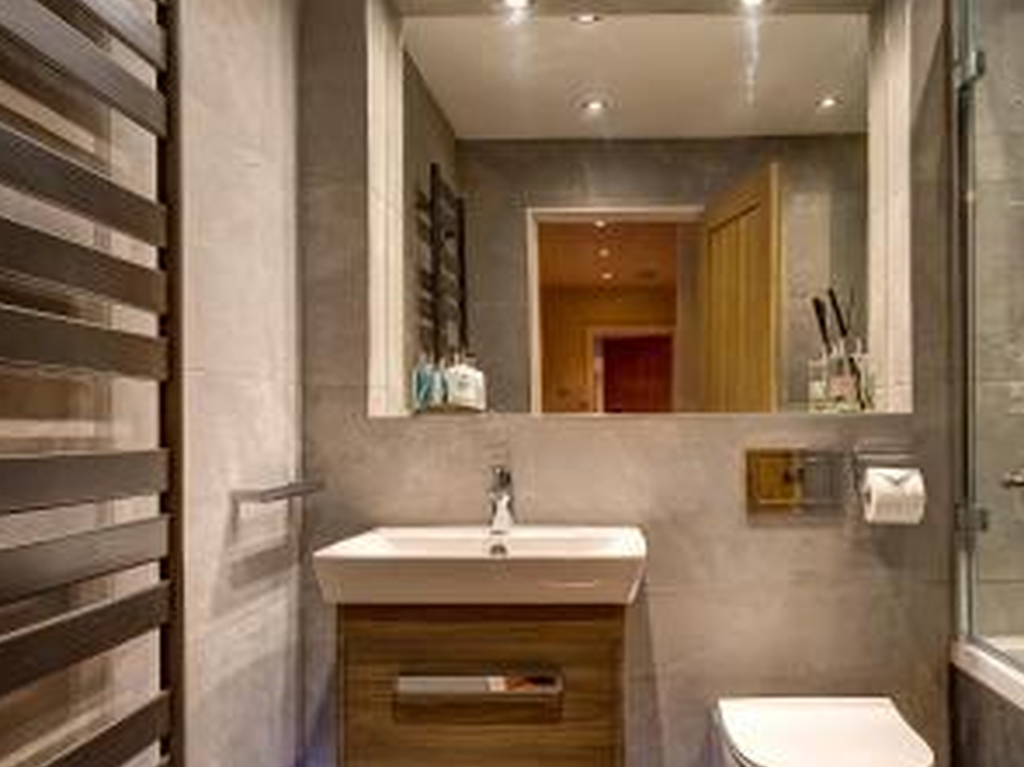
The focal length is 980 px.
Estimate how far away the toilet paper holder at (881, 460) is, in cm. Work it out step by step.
Edge pixels: (851, 467), (916, 452)
Actual span ≈ 15.3 cm
Span in pixels = √((916 - 851)² + (467 - 452)²) = 67 px
Depth = focal length × actual span / span in pixels = 980 × 15.3 / 67 = 223.8 cm
